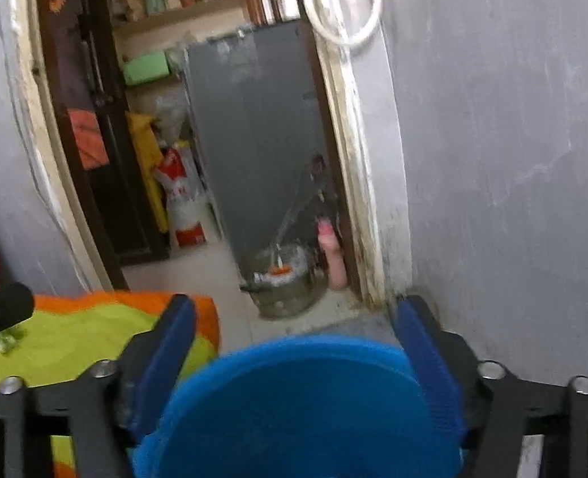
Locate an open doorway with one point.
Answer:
(194, 148)

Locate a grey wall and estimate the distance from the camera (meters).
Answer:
(550, 170), 0.388 meters

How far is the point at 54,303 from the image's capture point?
0.377m

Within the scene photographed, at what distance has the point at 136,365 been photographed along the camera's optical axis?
8.0cm

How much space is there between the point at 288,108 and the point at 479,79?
2.390 feet

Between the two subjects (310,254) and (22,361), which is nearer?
(22,361)

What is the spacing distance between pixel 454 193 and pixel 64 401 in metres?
0.715

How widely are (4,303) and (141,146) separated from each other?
1.595m

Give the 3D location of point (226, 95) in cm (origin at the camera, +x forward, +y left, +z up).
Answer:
(102.6, 21.5, 45.1)

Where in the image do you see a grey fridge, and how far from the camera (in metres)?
(256, 136), 1.099 metres

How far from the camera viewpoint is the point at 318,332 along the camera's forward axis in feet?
3.174

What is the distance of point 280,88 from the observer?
1065mm

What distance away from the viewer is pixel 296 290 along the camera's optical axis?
1.027m

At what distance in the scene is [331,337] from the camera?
33.9cm

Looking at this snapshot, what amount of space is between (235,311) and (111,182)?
84.7 centimetres

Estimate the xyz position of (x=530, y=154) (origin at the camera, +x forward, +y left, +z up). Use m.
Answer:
(0.419, -0.352, 0.116)

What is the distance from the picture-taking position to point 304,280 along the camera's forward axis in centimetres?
103.9

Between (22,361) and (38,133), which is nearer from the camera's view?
(22,361)

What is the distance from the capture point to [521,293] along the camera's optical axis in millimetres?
517

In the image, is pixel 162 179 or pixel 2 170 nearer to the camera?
pixel 2 170
